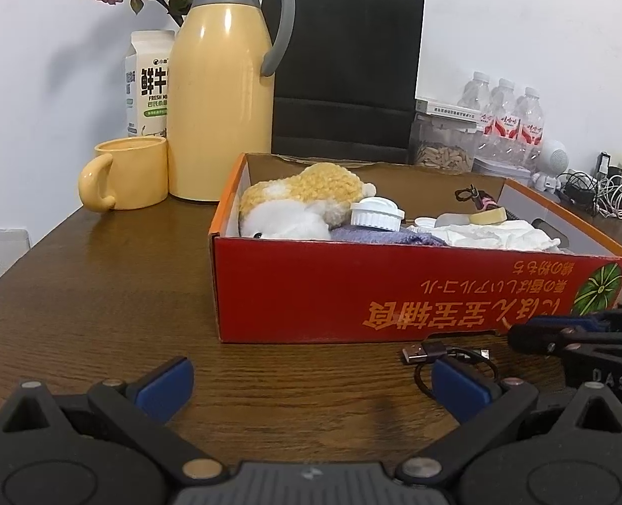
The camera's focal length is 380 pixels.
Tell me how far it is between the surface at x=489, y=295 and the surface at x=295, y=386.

I get 134 mm.

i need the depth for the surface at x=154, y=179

Looks like 426 mm.

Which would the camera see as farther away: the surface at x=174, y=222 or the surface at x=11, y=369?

The farther one is the surface at x=174, y=222.

